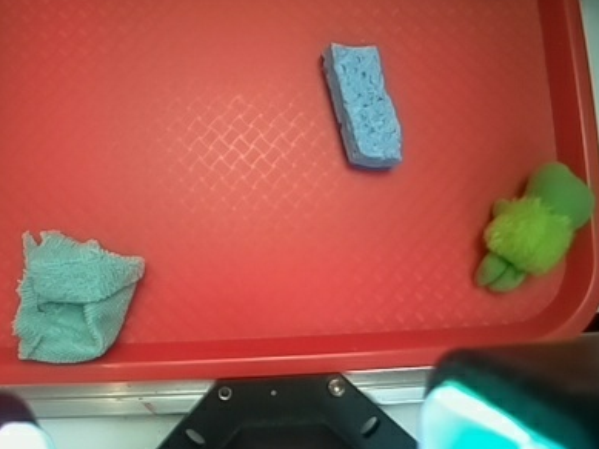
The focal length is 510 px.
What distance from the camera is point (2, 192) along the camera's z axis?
27.1 centimetres

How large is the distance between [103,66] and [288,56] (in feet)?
0.353

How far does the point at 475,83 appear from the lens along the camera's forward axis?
1.025 feet

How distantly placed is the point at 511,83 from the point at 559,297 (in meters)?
0.129

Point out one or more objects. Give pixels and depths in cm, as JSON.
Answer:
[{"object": "green animal", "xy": [532, 226], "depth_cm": 28.2}]

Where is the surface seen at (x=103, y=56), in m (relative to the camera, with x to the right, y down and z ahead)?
(-0.113, -0.099, 0.286)

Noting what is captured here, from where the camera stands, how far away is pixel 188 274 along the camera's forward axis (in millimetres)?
280

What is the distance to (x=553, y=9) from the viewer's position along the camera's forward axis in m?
0.315

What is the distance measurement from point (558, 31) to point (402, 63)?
0.315 feet

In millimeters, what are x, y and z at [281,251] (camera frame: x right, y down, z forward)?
(-10, 15, 288)

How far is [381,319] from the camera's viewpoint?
291 mm

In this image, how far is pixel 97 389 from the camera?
0.878ft

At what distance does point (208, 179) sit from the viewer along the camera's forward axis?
0.286 metres

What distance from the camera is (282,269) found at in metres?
0.287

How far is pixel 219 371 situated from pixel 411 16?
0.235m
